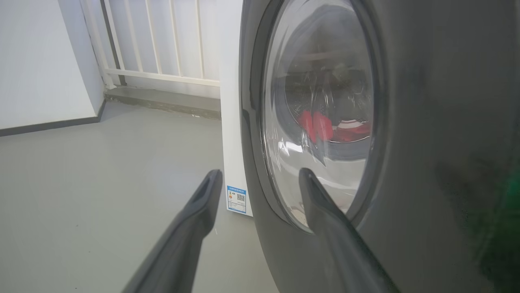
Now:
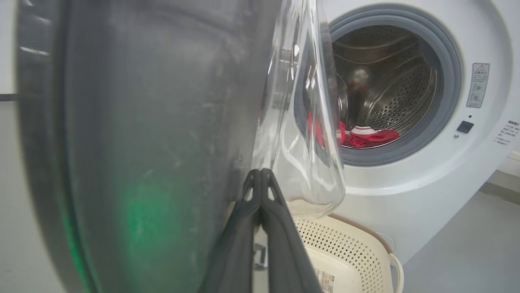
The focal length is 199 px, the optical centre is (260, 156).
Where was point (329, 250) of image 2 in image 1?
hidden
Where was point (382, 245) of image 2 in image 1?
hidden
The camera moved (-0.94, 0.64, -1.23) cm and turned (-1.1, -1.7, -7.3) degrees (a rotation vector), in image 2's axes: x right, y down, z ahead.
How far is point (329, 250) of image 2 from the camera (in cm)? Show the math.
In image 1: hidden, so can't triangulate
Estimated depth: about 59.0 cm
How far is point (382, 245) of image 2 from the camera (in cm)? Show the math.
In image 1: hidden, so can't triangulate
Estimated depth: about 53.0 cm
